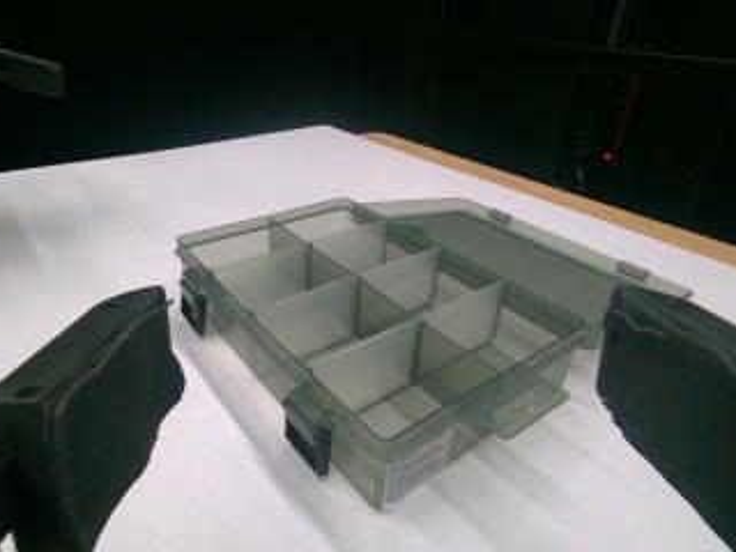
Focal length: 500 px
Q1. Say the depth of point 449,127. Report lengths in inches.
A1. about 63.6 in

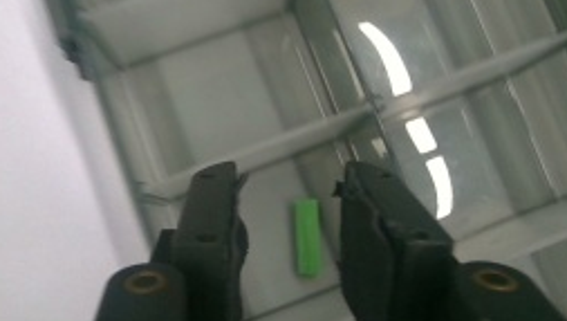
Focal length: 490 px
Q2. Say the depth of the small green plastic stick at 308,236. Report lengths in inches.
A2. about 6.3 in

